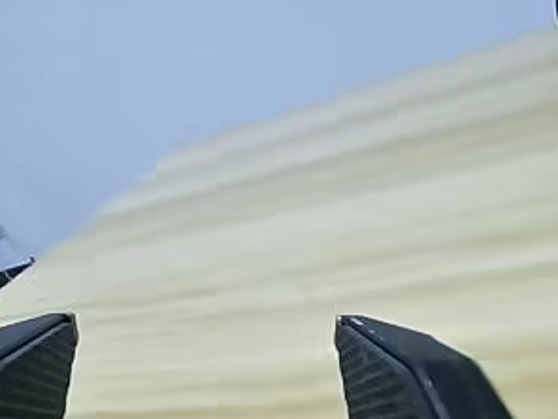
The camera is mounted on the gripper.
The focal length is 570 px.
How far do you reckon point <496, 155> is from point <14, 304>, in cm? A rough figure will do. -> Estimated: 43 centimeters.
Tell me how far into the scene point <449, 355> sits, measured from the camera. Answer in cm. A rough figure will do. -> 7 centimeters or so.
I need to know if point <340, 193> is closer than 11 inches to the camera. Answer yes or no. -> no
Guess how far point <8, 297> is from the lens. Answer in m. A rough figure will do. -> Around 0.55 meters.
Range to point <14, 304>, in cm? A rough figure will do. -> Somewhere near 51 centimeters.
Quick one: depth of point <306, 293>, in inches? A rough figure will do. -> Close to 13 inches.
